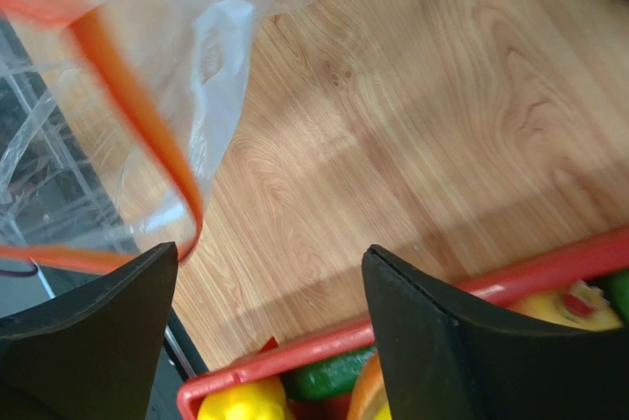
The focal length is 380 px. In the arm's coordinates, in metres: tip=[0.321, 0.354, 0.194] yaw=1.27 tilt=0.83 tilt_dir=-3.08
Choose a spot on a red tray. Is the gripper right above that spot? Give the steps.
Red tray: pixel (608, 252)
Where the gripper would land: (347, 205)
Gap right in the image ≈ 0.145 m
Gap up in the image ≈ -0.011 m
Image right, in the arm's axes = (cos(yaw), sin(yaw)) = (cos(1.27), sin(1.27)) = (0.296, 0.955)
Image up, in the arm's axes = (-sin(yaw), cos(yaw)) = (-0.955, 0.296)
Move = gap right × image right + gap up × image up = 0.145 × (0.296, 0.955) + (-0.011) × (-0.955, 0.296) = (0.053, 0.135) m
Target = tip + move = (0.321, 0.354) + (0.053, 0.135) = (0.374, 0.489) m
Length of the move = √(0.053² + 0.135²) = 0.145 m
Lined up (within 0.02 m)? 0.145 ≥ 0.02, so no
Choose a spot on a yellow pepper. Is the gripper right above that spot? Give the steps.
Yellow pepper: pixel (253, 401)
Where the gripper would land: (347, 205)
Gap right in the image ≈ -0.054 m
Gap up in the image ≈ -0.141 m
Image right, in the arm's axes = (cos(yaw), sin(yaw)) = (cos(1.27), sin(1.27)) = (0.296, 0.955)
Image up, in the arm's axes = (-sin(yaw), cos(yaw)) = (-0.955, 0.296)
Move = gap right × image right + gap up × image up = -0.054 × (0.296, 0.955) + (-0.141) × (-0.955, 0.296) = (0.119, -0.093) m
Target = tip + move = (0.321, 0.354) + (0.119, -0.093) = (0.440, 0.261) m
Length of the move = √(0.119² + (-0.093)²) = 0.151 m
Lined up (within 0.02 m)? 0.151 ≥ 0.02, so no
